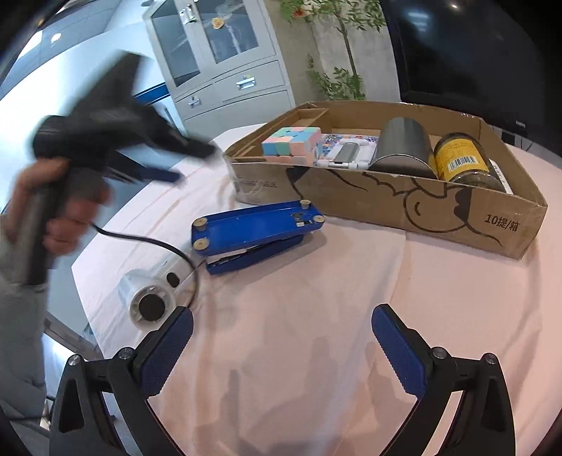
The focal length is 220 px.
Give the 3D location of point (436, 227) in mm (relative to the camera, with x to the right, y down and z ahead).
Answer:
(144, -13, 162)

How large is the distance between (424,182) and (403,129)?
0.344 feet

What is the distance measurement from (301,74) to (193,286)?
923mm

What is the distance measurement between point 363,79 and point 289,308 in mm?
1104

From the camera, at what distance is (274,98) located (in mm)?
750

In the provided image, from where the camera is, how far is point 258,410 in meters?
0.117

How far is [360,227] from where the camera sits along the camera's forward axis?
21.9 cm

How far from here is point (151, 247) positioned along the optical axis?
28.9cm

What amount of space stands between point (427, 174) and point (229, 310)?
216 millimetres

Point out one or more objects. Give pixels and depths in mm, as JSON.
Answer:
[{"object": "pink-draped tabletop", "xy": [315, 315], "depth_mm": 163}, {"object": "blue stapler", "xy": [254, 232], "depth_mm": 195}, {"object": "filled cardboard box", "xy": [386, 206], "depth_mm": 181}]

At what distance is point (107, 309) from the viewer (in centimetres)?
21.6

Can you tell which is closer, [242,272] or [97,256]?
[242,272]

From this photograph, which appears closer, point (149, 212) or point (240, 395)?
point (240, 395)

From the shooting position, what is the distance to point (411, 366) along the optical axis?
61 mm

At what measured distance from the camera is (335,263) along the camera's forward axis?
195 mm

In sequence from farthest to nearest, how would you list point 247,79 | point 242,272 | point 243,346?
1. point 247,79
2. point 242,272
3. point 243,346

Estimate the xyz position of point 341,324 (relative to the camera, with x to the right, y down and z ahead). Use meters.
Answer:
(0.046, 0.064, 0.152)

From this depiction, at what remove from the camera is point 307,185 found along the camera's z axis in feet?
0.701
